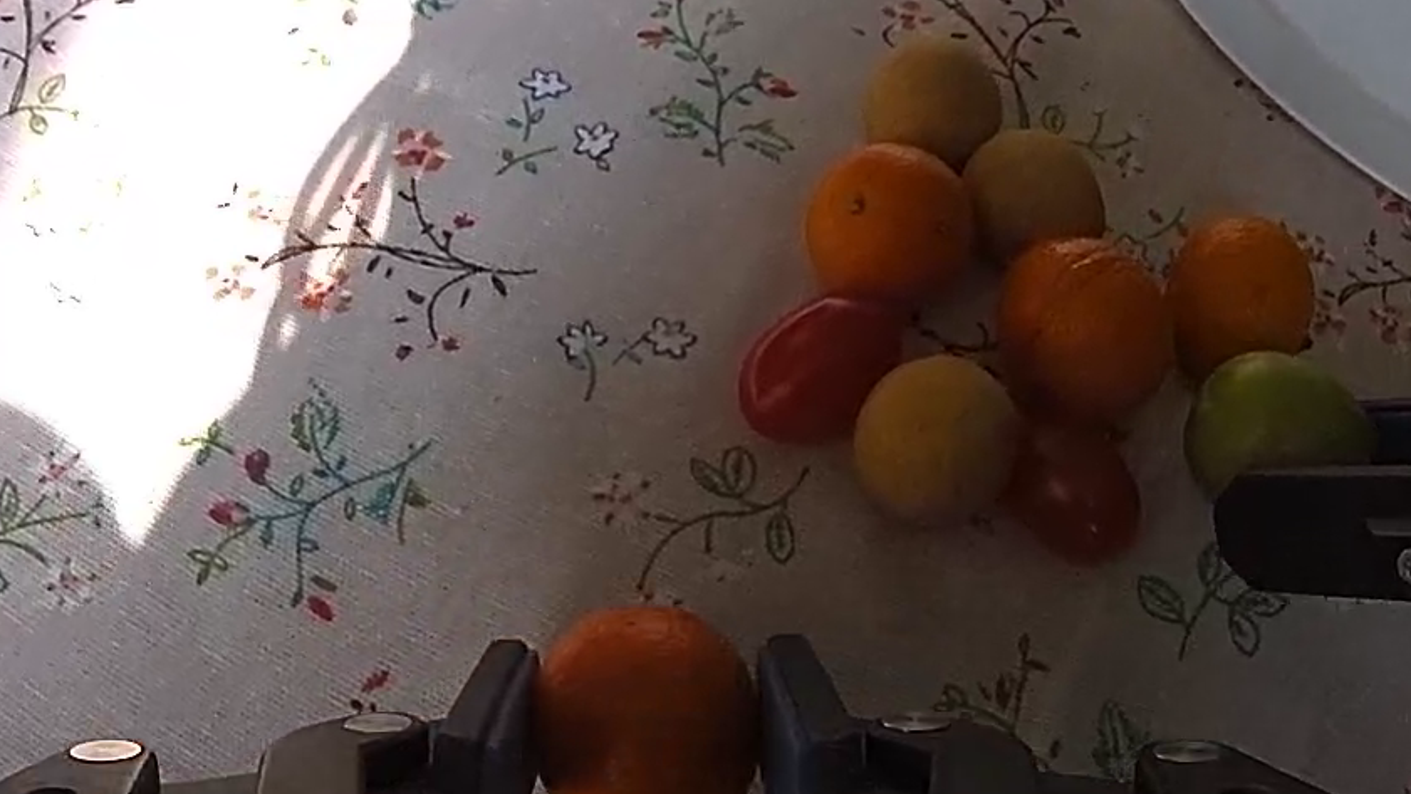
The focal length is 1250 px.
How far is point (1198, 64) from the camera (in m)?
0.27
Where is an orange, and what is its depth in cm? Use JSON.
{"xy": [641, 695], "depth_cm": 13.5}
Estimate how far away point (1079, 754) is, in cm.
18.0
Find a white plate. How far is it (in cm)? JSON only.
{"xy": [1396, 37], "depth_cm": 27.1}
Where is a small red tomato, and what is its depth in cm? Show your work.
Location: (809, 378)
Opposite edges: (766, 437), (862, 300)
Size in pixels = sqrt((862 - 766)^2 + (437 - 300)^2) = 167 px
True size ≈ 2.8 cm
Distance = focal length * true size / size in pixels = 1250 * 2.8 / 167 = 21.0 cm
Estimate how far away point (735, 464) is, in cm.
20.5
